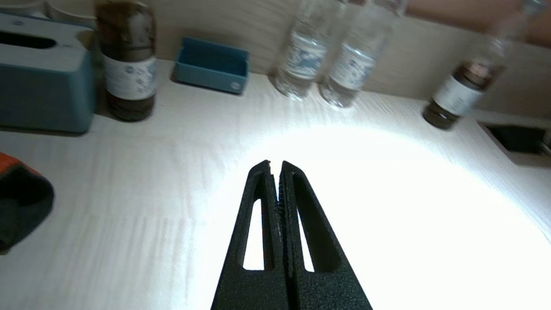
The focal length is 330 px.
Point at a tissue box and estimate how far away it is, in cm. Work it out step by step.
Location: (212, 64)
Edge pixels: (177, 58), (247, 73)
Size in pixels = sqrt((247 - 177)^2 + (73 - 58)^2) = 72 px
Real size ≈ 11.5 cm
Depth = focal length * real size / size in pixels = 330 * 11.5 / 72 = 52.7 cm
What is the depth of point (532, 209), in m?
0.521
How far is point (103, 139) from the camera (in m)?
0.404
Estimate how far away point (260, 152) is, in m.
0.457
